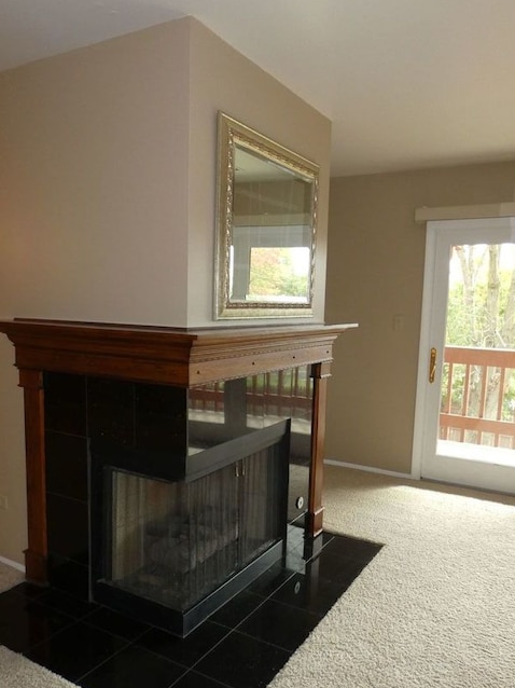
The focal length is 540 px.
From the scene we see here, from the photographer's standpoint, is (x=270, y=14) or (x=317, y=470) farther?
(x=317, y=470)

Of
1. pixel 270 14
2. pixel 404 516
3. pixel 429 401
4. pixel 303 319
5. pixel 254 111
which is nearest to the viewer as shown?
pixel 270 14

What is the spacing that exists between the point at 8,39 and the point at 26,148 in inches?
16.1

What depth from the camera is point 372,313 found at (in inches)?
169

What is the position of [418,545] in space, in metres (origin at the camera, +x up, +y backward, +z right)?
(-1.13, -2.95, 0.91)

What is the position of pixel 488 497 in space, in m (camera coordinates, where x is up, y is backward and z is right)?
(-1.10, -3.74, 1.65)

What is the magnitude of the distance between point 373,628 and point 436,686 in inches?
14.5

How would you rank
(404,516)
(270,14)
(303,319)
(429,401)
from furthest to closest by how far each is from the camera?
(429,401) → (404,516) → (303,319) → (270,14)

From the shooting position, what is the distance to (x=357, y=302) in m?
4.36

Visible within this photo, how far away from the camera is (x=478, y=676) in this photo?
1.89 metres

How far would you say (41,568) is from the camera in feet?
7.97

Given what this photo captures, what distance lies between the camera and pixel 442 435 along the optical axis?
13.4ft

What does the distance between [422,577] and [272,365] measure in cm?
132

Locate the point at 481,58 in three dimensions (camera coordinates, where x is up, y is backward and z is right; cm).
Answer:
(117, -228, 92)

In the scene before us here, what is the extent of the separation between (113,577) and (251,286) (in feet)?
4.60

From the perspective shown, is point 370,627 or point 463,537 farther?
point 463,537

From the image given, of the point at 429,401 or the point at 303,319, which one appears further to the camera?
the point at 429,401

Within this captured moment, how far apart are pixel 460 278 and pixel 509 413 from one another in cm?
104

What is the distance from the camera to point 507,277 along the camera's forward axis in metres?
3.81

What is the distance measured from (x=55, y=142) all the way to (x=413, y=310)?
2.78m

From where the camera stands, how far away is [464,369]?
400 cm

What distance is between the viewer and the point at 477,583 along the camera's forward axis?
2.54m

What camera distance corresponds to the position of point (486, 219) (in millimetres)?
3786
